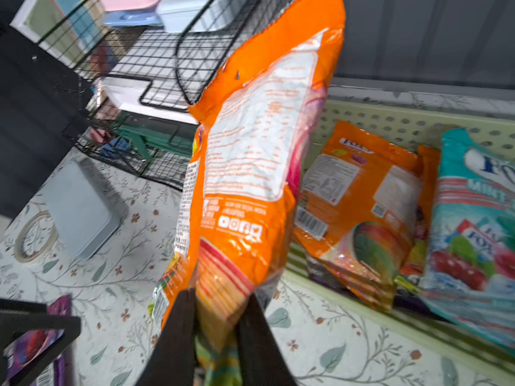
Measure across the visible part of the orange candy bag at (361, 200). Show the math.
True size ≈ 16.9 cm
Edge pixels: (335, 275), (383, 139)
Size in the image = √((383 - 335)² + (275 - 139)²) = 144 px
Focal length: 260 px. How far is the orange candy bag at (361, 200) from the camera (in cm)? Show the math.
Depth = focal length × true size / size in the image = 260 × 16.9 / 144 = 30.5 cm
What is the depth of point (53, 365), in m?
0.33
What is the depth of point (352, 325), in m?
0.27
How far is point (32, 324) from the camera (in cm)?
21.3
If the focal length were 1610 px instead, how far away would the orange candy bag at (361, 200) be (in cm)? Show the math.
Depth = focal length × true size / size in the image = 1610 × 16.9 / 144 = 189.0 cm
